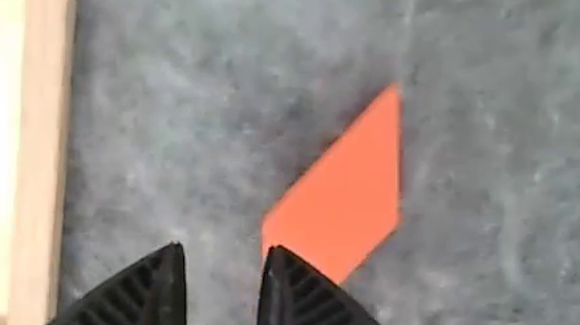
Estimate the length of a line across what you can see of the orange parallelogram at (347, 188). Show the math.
Physical size ≈ 2.8 cm
Opposite edges: (317, 160), (392, 231)
Apparent size = √((392 − 317)² + (231 − 160)²) = 103 px
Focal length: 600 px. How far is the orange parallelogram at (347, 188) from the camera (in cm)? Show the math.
Distance = focal length × physical size / apparent size = 600 × 2.8 / 103 = 16.3 cm
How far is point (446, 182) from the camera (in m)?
0.160
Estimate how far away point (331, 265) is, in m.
0.160
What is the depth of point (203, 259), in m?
0.163
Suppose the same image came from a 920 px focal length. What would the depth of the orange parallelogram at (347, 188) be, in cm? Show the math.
Distance = focal length × physical size / apparent size = 920 × 2.8 / 103 = 25.0 cm
